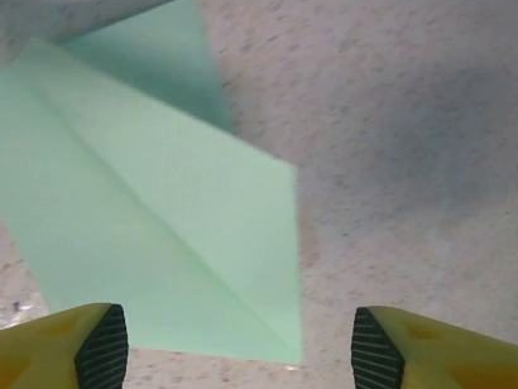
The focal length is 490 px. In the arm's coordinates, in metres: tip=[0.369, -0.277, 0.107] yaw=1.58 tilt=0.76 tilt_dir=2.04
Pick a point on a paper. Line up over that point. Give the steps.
Paper: at (133, 203)
Where the gripper would land: (56, 213)
Error right in the picture ≈ 0.029 m
Error up in the picture ≈ -0.001 m
Picture right, in the arm's axes = (cos(yaw), sin(yaw)) = (cos(1.58), sin(1.58)) = (-0.009, 1.000)
Picture up, in the arm's axes = (-sin(yaw), cos(yaw)) = (-1.000, -0.009)
Move = error right * picture right + error up * picture up = 0.029 * (-0.009, 1.000) + (-0.001) * (-1.000, -0.009) = (0.001, 0.029) m
Target = tip + move = (0.369, -0.277) + (0.001, 0.029) = (0.370, -0.248) m
Distance to move = sqrt(0.001^2 + 0.029^2) = 0.029 m
Lined up already (within 0.02 m)? 0.029 >= 0.02, so no
